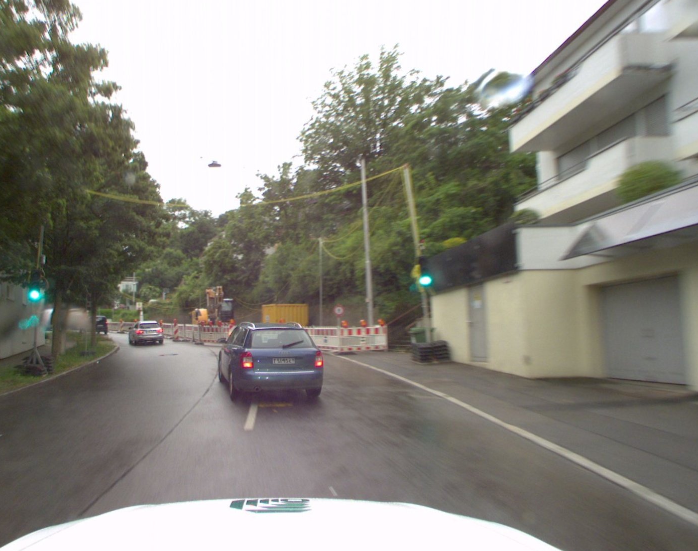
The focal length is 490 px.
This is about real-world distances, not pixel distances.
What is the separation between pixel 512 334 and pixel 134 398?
8.56 m

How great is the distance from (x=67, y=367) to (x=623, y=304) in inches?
611

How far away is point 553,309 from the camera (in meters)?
11.8

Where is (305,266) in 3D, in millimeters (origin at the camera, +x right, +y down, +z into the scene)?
(-2947, -524, 30664)

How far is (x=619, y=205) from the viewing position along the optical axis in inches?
423

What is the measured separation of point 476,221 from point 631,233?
568 inches

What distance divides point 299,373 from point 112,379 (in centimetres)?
714

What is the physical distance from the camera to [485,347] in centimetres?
1334

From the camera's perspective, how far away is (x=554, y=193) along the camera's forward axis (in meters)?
16.7

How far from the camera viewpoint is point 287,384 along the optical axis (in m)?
7.92

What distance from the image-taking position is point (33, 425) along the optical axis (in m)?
6.74

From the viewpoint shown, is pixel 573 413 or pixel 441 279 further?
pixel 441 279

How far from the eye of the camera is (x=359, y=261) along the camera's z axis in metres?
23.4

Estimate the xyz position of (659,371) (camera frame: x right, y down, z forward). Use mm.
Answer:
(5690, 1831, 10280)

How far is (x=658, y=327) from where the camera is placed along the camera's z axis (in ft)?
34.0

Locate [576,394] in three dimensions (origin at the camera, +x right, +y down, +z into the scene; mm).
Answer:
(3903, 2128, 9374)

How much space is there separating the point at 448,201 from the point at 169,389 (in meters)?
17.8

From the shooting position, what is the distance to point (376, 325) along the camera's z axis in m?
21.6

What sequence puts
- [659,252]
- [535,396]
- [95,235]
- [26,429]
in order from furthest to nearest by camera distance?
[95,235] > [659,252] > [535,396] > [26,429]

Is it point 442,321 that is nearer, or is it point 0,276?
point 442,321

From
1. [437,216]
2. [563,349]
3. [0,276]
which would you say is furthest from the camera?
[437,216]

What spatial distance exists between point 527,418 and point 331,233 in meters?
27.2

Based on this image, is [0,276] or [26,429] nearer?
[26,429]
